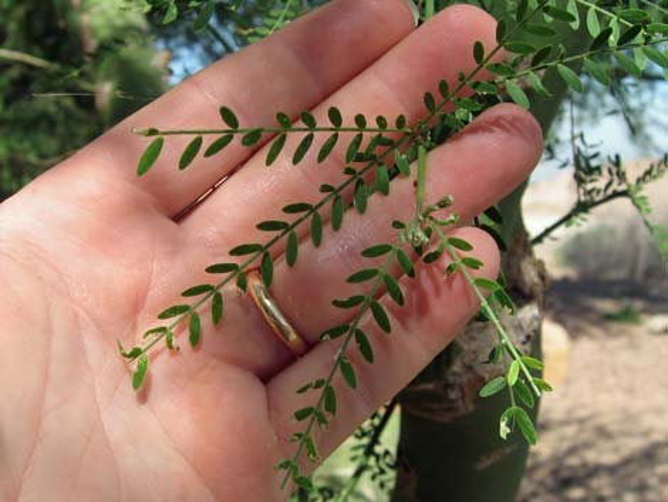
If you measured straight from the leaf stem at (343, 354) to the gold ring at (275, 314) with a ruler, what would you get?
4.1 cm
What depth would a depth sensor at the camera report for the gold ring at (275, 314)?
28.0 cm
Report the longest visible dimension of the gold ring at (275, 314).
2.1 cm
